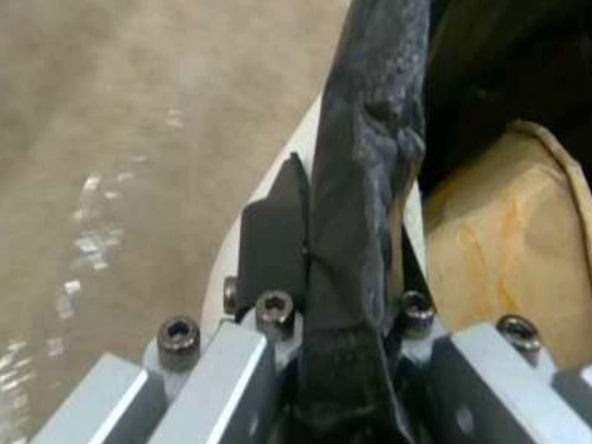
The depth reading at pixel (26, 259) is 15.3 in.
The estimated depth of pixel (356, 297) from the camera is 3.6 in.
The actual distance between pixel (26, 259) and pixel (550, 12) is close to 15.3 in.
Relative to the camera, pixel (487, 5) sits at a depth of 6.6 in.
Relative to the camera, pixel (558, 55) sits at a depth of 7.7 in.
